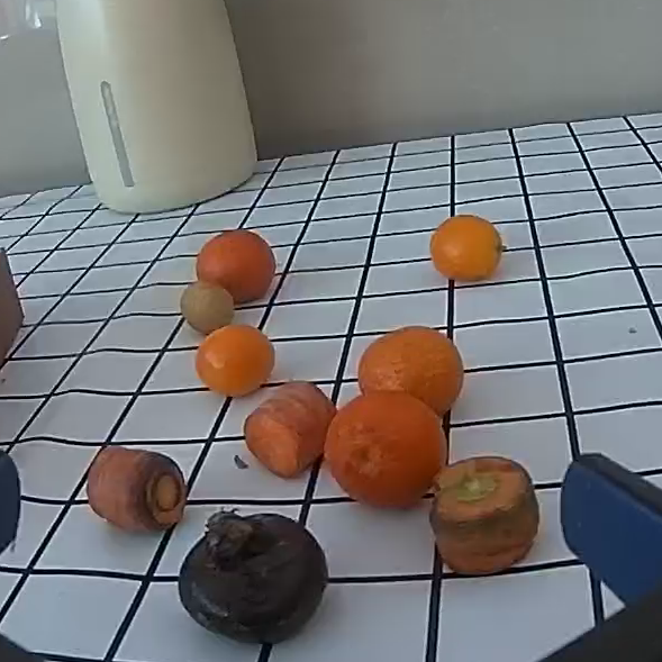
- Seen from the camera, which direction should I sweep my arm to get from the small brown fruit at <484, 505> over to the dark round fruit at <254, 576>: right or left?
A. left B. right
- A
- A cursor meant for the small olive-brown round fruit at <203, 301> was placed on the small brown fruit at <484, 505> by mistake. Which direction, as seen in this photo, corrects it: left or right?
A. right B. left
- B
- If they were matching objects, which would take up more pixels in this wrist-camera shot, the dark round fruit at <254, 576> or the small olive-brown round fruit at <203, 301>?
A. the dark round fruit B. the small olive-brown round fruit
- A
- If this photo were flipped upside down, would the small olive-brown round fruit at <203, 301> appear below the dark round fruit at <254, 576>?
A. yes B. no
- A
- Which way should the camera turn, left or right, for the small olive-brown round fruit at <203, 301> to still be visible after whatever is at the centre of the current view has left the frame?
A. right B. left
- B
